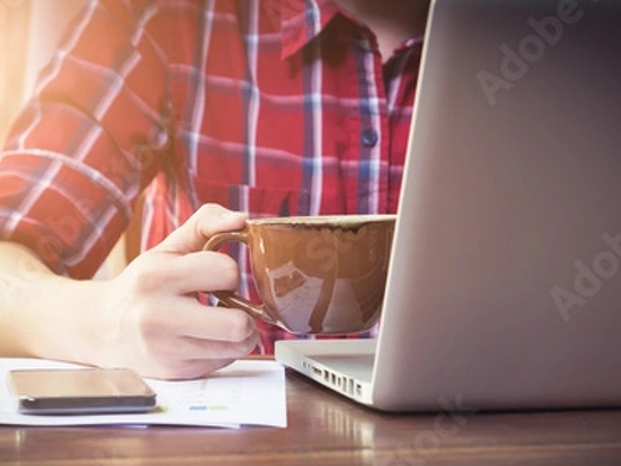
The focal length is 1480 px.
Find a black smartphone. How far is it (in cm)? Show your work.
Position in the image: (81, 391)
Edge pixels: (10, 388), (154, 394)
Size in the image = √((154 − 10)² + (394 − 388)²) = 144 px
True size ≈ 8.7 cm
Distance = focal length × true size ÷ size in the image = 1480 × 8.7 ÷ 144 = 89.4 cm
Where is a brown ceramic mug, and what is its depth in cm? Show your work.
Position in the image: (316, 271)
Edge pixels: (204, 249), (387, 269)
Size in the image = √((387 − 204)² + (269 − 249)²) = 184 px
True size ≈ 11.8 cm
Distance = focal length × true size ÷ size in the image = 1480 × 11.8 ÷ 184 = 94.9 cm
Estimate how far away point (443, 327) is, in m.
0.855
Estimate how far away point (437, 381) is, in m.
0.873
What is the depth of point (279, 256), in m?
0.948
